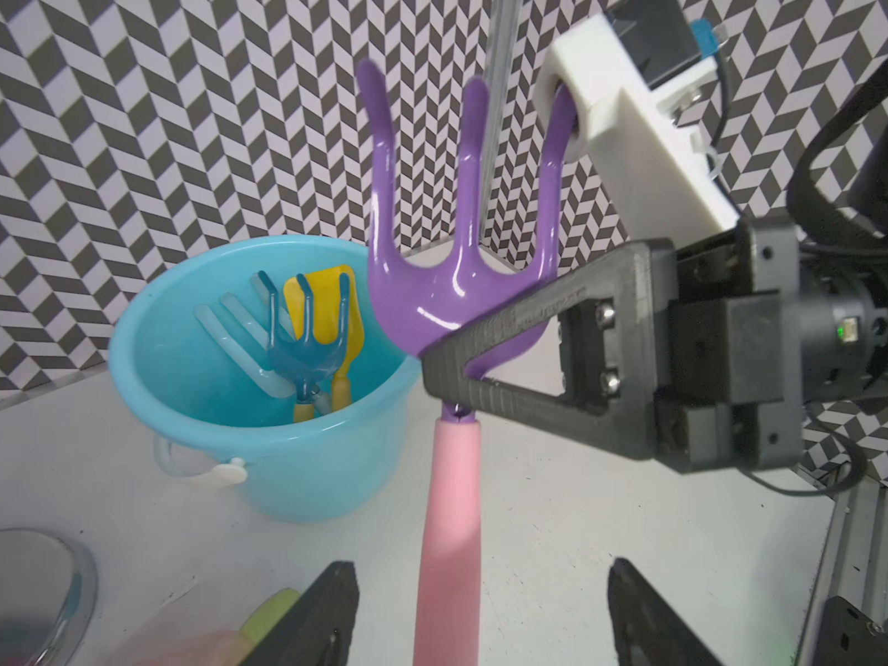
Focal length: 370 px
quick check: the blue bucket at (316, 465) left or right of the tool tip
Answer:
left
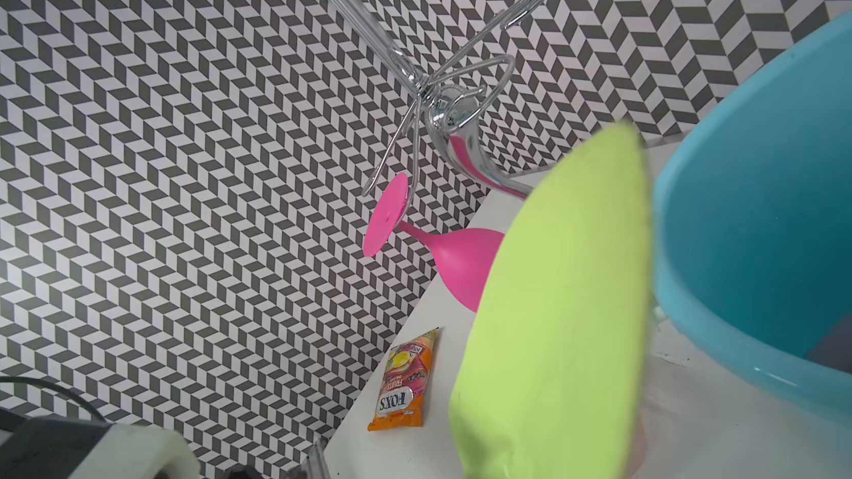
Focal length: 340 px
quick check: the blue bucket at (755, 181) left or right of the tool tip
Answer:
right
